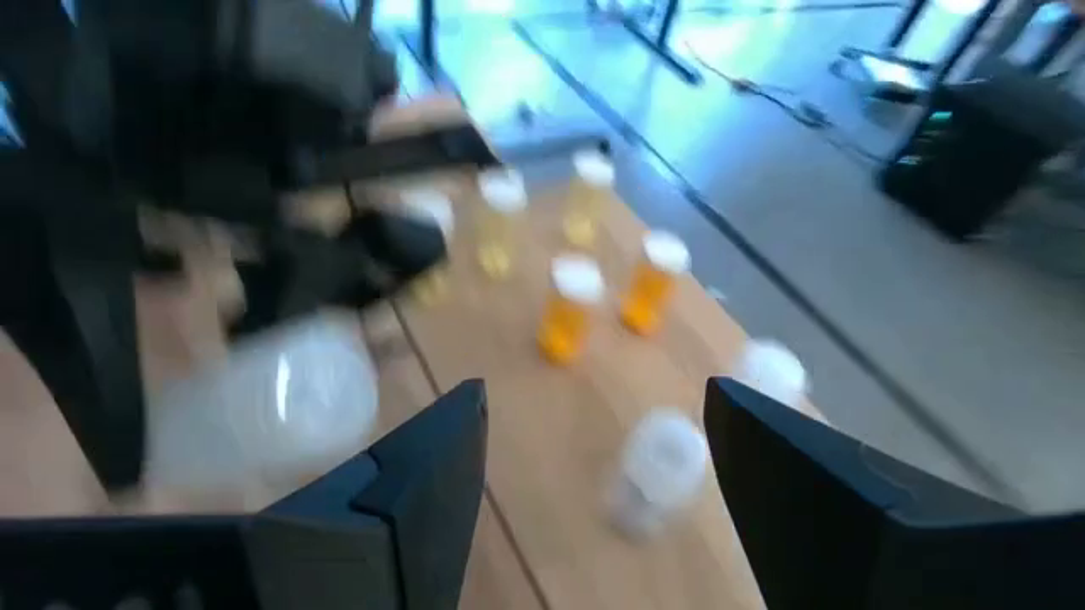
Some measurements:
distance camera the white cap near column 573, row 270 about 280 mm
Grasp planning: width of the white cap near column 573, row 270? about 25 mm
